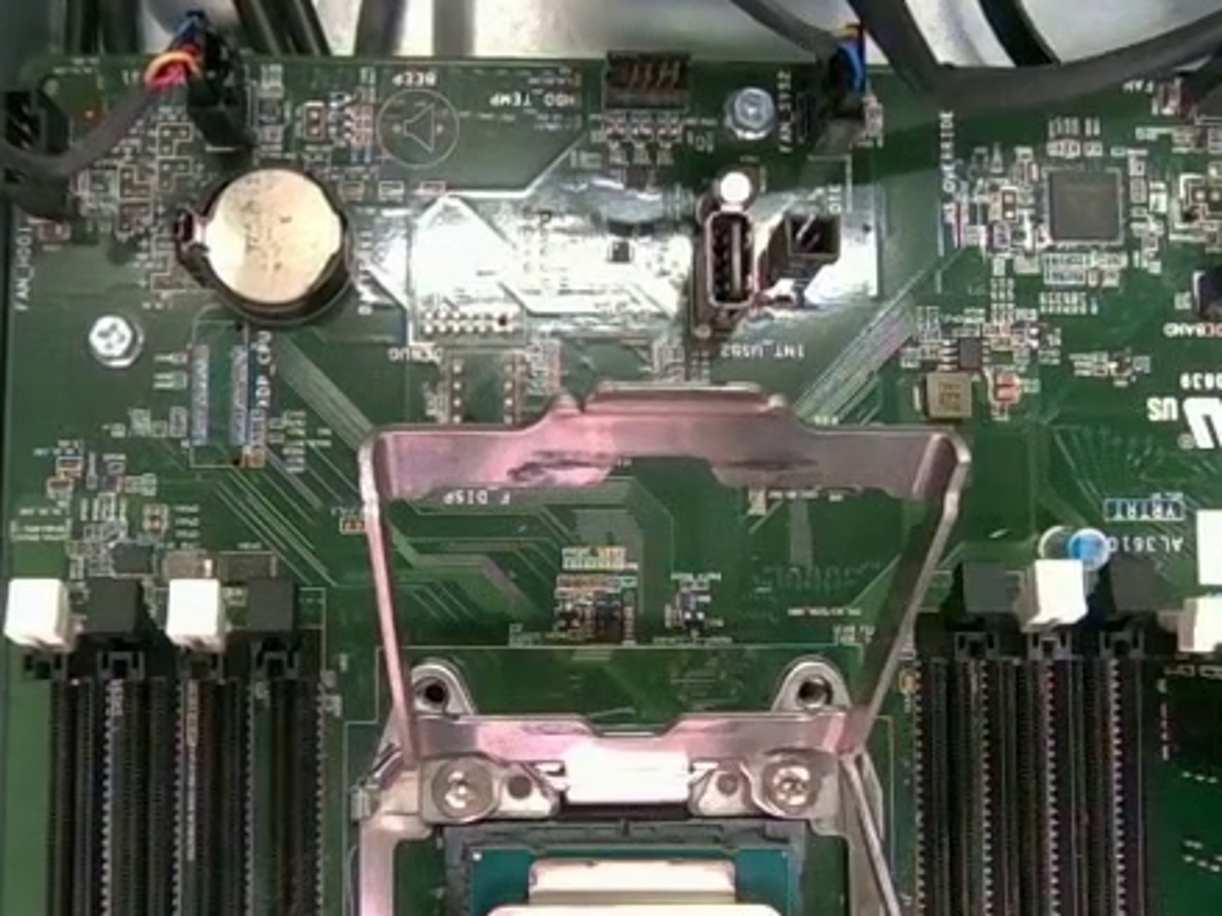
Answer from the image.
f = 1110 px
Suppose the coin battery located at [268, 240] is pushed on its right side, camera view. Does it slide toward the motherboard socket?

No

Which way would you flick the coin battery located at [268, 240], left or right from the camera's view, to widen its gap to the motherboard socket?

Left

